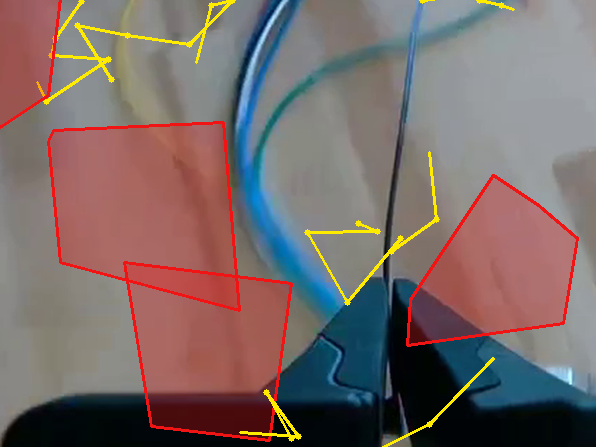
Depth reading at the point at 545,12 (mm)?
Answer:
222 millimetres.
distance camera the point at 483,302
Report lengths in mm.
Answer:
204 millimetres.
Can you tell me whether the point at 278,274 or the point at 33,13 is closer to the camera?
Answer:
The point at 278,274.
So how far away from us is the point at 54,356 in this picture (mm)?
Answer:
229 millimetres.
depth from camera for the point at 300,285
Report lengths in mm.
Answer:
218 millimetres.
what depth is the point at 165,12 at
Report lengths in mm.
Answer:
252 millimetres.
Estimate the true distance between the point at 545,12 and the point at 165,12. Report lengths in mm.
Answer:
199 millimetres.
